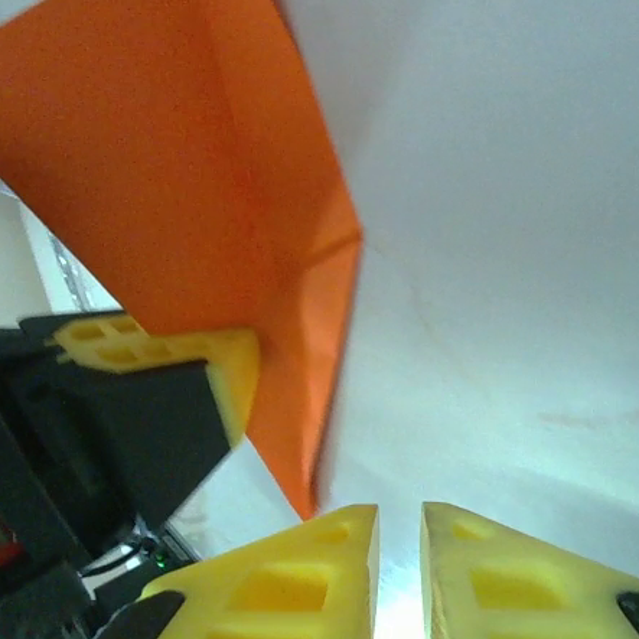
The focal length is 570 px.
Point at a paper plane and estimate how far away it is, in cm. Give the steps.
Pixel: (179, 199)
Opposite edges: (115, 297), (321, 111)
Apparent size = √((321 − 115)² + (297 − 111)²) = 278 px
Actual size ≈ 8.1 cm
Depth = focal length × actual size ÷ apparent size = 570 × 8.1 ÷ 278 = 16.6 cm
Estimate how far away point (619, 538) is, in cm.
12.1
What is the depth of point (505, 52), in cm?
10.7
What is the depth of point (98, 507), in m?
0.162
